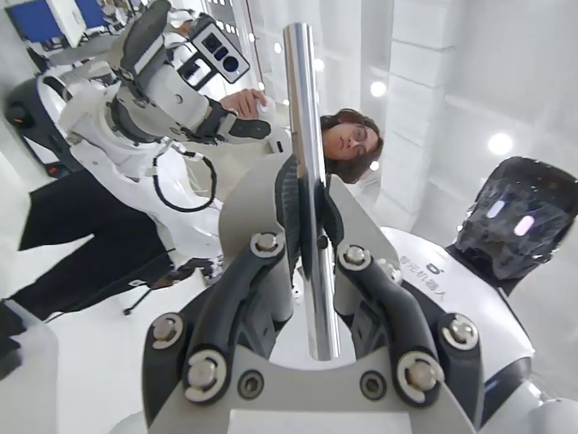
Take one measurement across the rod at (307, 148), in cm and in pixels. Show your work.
Physical size ≈ 14.8 cm
Endpoints: (297, 22), (326, 359)
Size in the image = √((326 - 297)² + (359 - 22)²) = 338 px
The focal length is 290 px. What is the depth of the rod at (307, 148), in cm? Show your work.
Distance = focal length · physical size / size in the image = 290 · 14.8 / 338 = 12.7 cm
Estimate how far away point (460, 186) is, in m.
4.215
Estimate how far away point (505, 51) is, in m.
3.102
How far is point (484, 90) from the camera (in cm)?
345.2
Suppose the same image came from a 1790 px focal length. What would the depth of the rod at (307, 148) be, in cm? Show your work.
Distance = focal length · physical size / size in the image = 1790 · 14.8 / 338 = 78.4 cm
